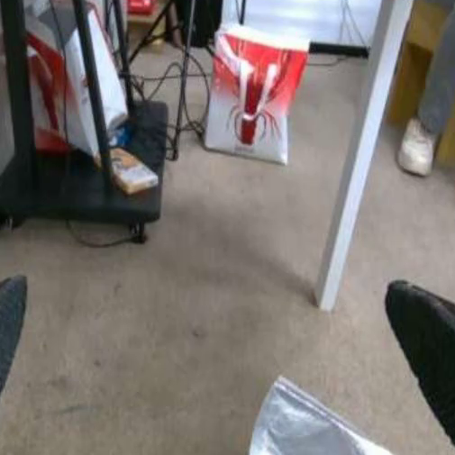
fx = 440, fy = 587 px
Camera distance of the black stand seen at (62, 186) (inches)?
44 in
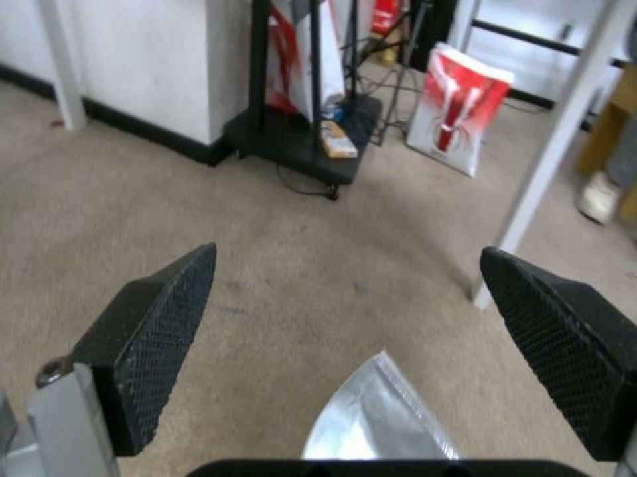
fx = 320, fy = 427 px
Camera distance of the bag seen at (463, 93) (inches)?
48 in
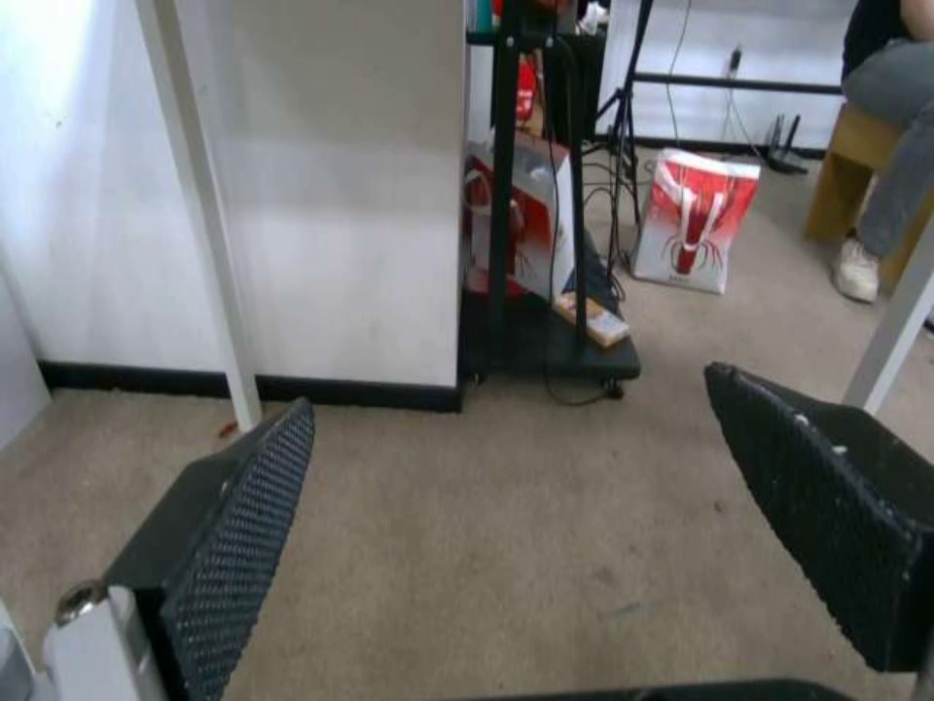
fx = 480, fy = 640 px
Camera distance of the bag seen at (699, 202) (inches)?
56 in
